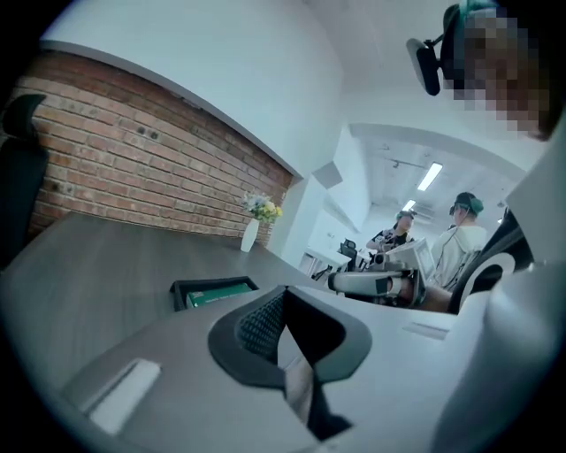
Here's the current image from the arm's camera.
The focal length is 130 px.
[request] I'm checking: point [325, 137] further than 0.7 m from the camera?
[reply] Yes.
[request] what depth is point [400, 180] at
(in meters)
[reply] 2.82 m.
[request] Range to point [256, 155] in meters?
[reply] 0.86 m.
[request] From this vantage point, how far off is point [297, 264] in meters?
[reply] 1.41 m.
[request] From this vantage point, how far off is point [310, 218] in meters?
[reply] 1.32 m.
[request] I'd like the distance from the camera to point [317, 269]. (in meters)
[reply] 2.28 m.
